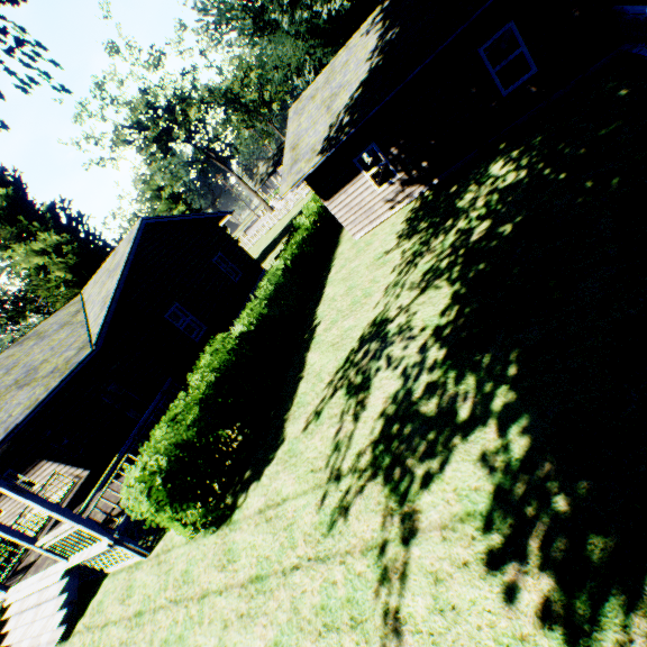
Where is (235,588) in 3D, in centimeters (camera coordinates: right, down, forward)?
(-155, 470, 641)

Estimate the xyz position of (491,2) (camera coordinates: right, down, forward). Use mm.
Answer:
(4716, -8967, 9963)

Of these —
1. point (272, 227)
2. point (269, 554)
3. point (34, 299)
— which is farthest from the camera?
point (34, 299)

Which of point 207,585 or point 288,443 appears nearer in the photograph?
point 207,585

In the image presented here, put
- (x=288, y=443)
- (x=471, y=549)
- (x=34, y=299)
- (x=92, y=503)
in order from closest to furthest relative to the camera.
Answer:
(x=471, y=549) → (x=288, y=443) → (x=92, y=503) → (x=34, y=299)

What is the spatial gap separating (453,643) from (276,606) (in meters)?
2.96

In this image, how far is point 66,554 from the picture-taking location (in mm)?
10115

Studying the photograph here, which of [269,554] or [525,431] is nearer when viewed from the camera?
[525,431]

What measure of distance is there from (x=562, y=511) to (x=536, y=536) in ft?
1.23

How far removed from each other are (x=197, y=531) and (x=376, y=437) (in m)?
4.73

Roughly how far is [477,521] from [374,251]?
10.3 meters

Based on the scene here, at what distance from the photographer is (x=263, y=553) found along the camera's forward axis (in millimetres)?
6506

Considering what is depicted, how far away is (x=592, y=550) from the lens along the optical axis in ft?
11.0

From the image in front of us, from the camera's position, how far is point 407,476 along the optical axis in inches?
213

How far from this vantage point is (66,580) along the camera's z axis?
33.3 feet

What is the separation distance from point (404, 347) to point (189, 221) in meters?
14.5

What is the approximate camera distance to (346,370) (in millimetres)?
8833

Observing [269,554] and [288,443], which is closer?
[269,554]

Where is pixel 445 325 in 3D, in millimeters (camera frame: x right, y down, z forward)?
(2494, 37, 7266)

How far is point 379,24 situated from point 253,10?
14740mm

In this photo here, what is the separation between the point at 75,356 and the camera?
34.7ft

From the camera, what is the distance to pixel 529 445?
4424 millimetres

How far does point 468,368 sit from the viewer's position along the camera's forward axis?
236 inches
